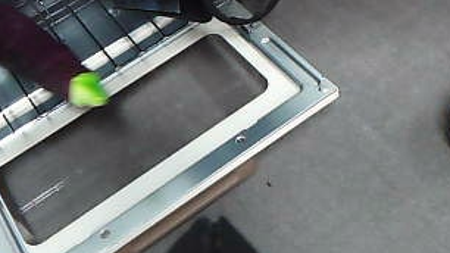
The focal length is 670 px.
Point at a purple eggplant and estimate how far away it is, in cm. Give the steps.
Location: (18, 43)
Endpoints: (20, 76), (48, 33)
Apparent size = √((48 - 20)² + (76 - 33)²) = 51 px
Actual size ≈ 4.2 cm
Depth = focal length × actual size / apparent size = 670 × 4.2 / 51 = 55.2 cm
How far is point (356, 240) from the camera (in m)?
0.486
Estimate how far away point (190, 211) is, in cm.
52.2
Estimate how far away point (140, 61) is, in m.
0.577
